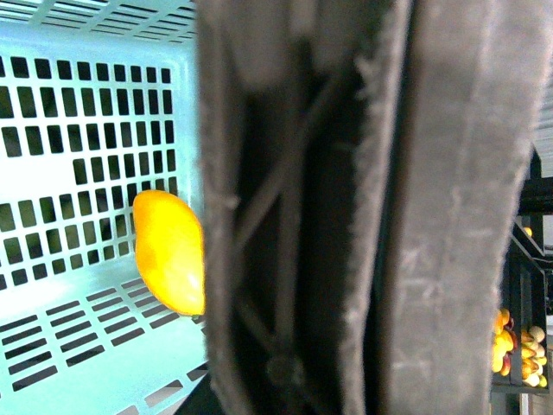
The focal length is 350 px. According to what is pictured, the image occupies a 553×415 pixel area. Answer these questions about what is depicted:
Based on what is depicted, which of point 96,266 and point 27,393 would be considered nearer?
point 27,393

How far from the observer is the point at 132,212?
0.316m

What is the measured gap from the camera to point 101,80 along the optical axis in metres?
0.267

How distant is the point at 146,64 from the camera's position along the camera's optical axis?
285mm

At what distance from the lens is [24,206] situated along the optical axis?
25.9 cm

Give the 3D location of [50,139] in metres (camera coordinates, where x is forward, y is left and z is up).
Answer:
(0.257, 0.170, 0.054)

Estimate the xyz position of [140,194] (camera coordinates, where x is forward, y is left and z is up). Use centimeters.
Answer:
(29.2, 11.5, 1.4)

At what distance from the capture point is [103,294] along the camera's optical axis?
0.987 ft

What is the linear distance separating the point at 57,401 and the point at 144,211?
0.141 meters

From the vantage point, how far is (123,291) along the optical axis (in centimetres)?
30.3

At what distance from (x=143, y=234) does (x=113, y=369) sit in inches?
3.95

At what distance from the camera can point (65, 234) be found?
0.284 metres

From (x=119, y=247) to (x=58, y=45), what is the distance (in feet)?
0.555

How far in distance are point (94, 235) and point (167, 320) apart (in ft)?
0.324

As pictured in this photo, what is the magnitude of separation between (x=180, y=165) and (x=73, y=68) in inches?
4.46

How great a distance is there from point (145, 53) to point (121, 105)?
4.7 centimetres

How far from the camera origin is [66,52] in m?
0.242

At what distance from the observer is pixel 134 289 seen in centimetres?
30.9

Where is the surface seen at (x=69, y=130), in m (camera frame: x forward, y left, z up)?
(0.265, 0.160, 0.063)

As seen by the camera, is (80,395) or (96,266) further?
(96,266)
